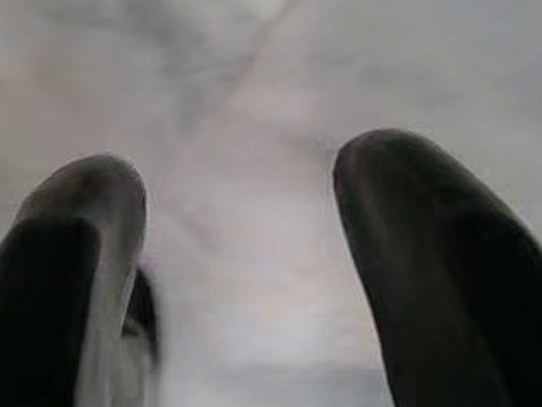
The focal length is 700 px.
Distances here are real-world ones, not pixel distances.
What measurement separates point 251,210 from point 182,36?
6.93 inches

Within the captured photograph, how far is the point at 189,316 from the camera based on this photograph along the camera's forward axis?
65.6cm

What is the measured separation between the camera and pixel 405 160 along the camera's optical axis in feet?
0.30

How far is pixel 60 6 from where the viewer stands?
24.60 inches

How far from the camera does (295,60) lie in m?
0.65

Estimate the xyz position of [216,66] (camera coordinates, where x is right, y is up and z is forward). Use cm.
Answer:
(-5.1, 12.9, 64.4)

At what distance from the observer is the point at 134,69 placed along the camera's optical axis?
2.086 feet

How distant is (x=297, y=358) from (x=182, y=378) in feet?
0.35

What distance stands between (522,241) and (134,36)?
23.66 inches

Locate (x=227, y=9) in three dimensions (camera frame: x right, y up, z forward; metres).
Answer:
(-0.042, 0.182, 0.642)

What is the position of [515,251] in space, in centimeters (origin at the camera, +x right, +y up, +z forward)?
(2.4, -0.5, 7.4)

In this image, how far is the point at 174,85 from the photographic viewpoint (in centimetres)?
64.0

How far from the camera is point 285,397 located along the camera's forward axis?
25.79 inches

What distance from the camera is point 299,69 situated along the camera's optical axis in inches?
25.79

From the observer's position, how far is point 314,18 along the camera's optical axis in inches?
25.68
